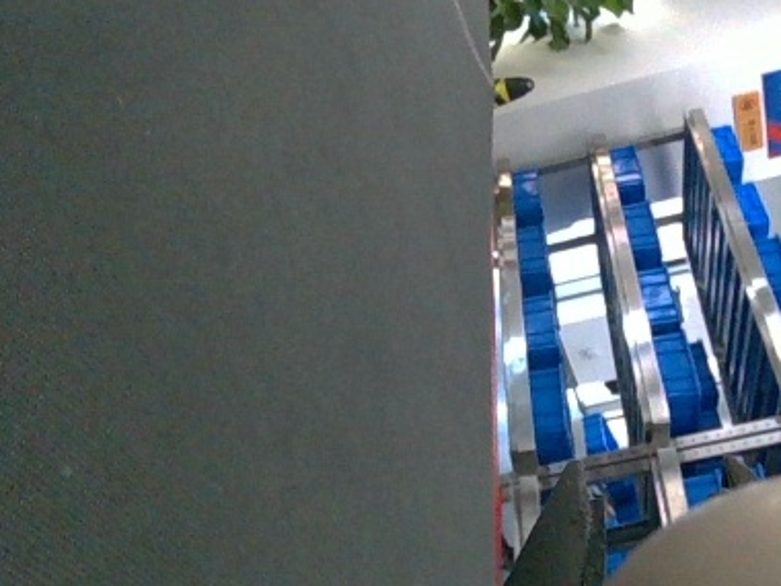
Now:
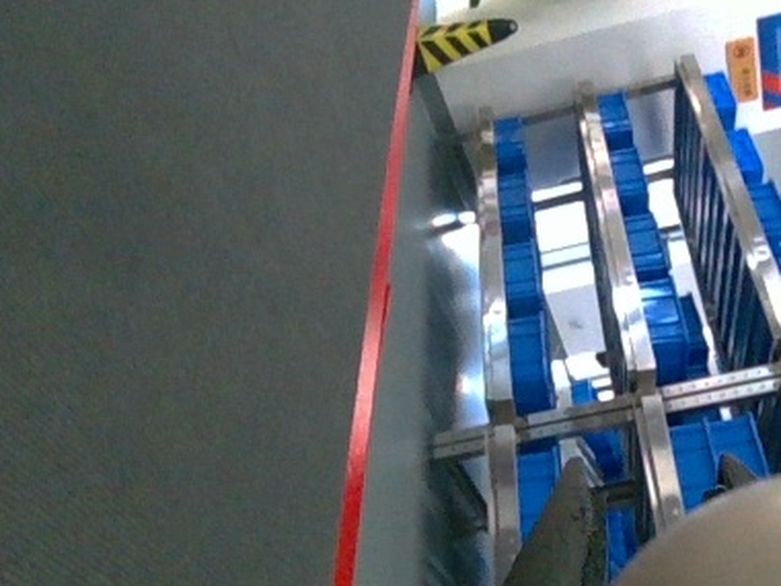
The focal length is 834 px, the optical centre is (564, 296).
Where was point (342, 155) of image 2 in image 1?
[474, 401]
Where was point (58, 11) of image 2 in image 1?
[373, 441]
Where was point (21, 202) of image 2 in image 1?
out of view
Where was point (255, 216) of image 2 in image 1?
[448, 501]
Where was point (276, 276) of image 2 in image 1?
[460, 538]
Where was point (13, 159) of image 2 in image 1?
[374, 561]
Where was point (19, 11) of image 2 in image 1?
[363, 459]
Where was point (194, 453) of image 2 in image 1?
out of view
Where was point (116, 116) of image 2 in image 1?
[397, 490]
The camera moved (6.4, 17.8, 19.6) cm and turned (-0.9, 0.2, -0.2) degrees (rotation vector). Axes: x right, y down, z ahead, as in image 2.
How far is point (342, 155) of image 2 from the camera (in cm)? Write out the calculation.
In image 1: (474, 401)
Lens distortion: small
Without the rotation = (474, 401) rotated by (0.9, -0.2, 0.2) degrees = (471, 387)
Parallax in y = 387 - 155 = 232 px
Pixels from centre = 387 - 296 = 91 px
Depth = (focal length * move down - pixels from centre * move ahead) / parallax = (834 * 17.8 - 91 * 19.6) / 232 = (14845.2 - 1783.6) / 232 = 13061.6 / 232 = 56.3 cm
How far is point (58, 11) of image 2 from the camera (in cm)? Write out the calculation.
In image 1: (373, 441)
Lens distortion: small
Without the rotation = (373, 441) rotated by (0.9, -0.2, 0.2) degrees = (370, 427)
Parallax in y = 427 - 11 = 416 px
Pixels from centre = 427 - 296 = 131 px
Depth = (focal length * move down - pixels from centre * move ahead) / parallax = (834 * 17.8 - 131 * 19.6) / 416 = (14845.2 - 2567.6) / 416 = 12277.6 / 416 = 29.5 cm
